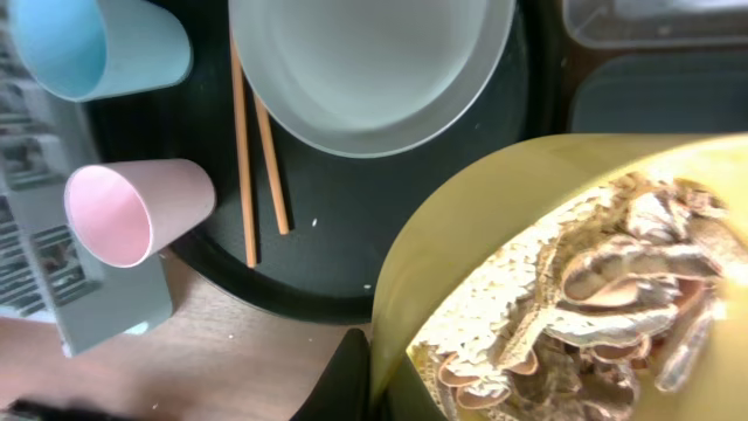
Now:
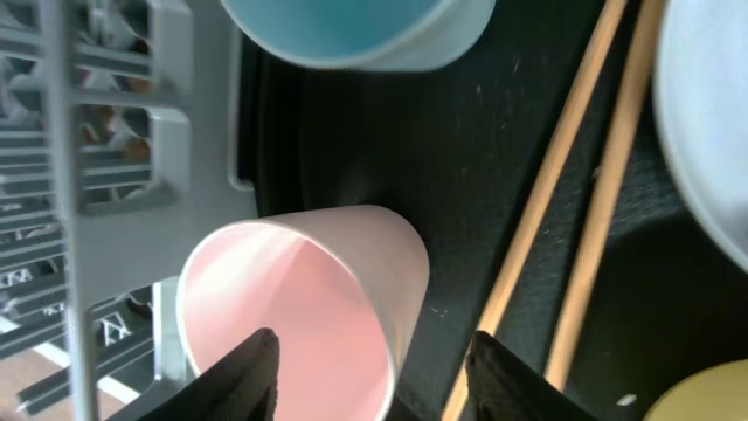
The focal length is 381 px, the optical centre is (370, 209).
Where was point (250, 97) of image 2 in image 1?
[95, 120]
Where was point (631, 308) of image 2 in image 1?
[298, 176]
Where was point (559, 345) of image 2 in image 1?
[277, 205]
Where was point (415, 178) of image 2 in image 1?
[193, 141]
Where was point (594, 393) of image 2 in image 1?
[302, 225]
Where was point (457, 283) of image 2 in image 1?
[230, 190]
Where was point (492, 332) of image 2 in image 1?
[250, 209]
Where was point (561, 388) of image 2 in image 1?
[287, 227]
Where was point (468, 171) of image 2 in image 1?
[213, 130]
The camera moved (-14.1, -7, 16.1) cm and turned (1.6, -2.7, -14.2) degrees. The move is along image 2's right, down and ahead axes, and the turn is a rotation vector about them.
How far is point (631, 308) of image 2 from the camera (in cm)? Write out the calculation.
Match in image 1: (298, 176)
Lens distortion: small
Without the rotation = (298, 176) rotated by (-1.6, 2.7, 14.2) degrees = (325, 173)
Disparity in x = 325 - 631 = -306 px
Pixels from centre = 325 - 370 = -45 px
Depth = (focal length × move right - pixels from centre × move ahead) / disparity = (381 × (-14.1) - (-45) × 16.1) / (-306) = (-5372.1 - (-724.5)) / (-306) = -4647.6 / (-306) = 15.2 cm
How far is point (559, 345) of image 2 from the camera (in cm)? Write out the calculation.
Match in image 1: (277, 205)
Lens distortion: small
Without the rotation = (277, 205) rotated by (-1.6, 2.7, 14.2) degrees = (298, 195)
Disparity in x = 298 - 559 = -261 px
Pixels from centre = 298 - 370 = -72 px
Depth = (focal length × move right - pixels from centre × move ahead) / disparity = (381 × (-14.1) - (-72) × 16.1) / (-261) = (-5372.1 - (-1159.2)) / (-261) = -4212.9 / (-261) = 16.1 cm
